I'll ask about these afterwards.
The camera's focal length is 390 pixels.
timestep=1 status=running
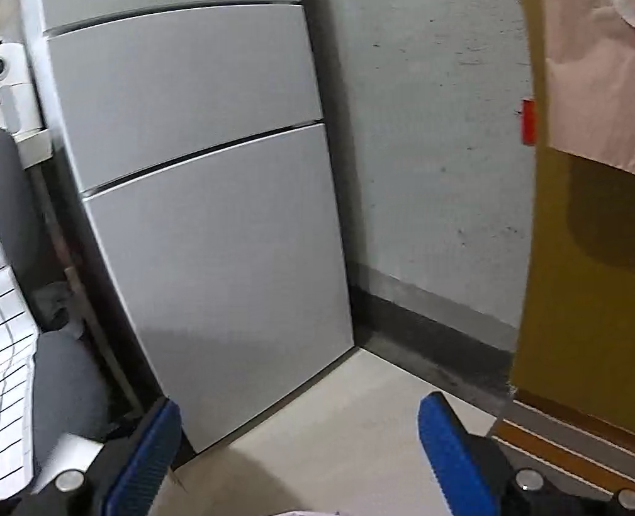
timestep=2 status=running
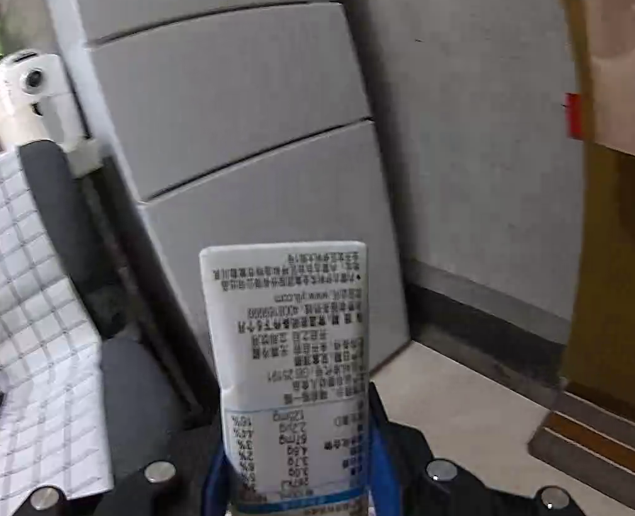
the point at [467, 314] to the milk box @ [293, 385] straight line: 92.9 centimetres
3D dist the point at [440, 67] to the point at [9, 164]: 80.2 centimetres
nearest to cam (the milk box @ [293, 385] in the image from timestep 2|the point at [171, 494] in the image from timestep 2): The point at [171, 494] in the image from timestep 2
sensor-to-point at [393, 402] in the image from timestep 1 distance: 85.2 centimetres
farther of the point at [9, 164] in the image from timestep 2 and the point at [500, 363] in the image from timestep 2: The point at [500, 363] in the image from timestep 2
